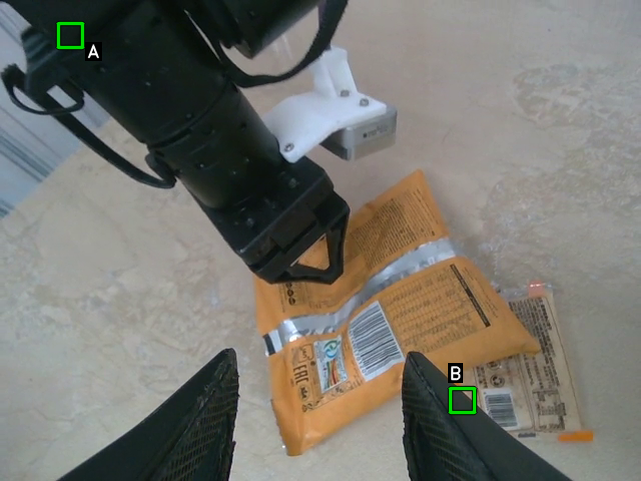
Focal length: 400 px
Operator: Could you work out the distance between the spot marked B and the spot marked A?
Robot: 17.4 cm.
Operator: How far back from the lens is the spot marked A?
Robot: 14.5 cm.
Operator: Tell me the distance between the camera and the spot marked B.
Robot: 7.3 cm.
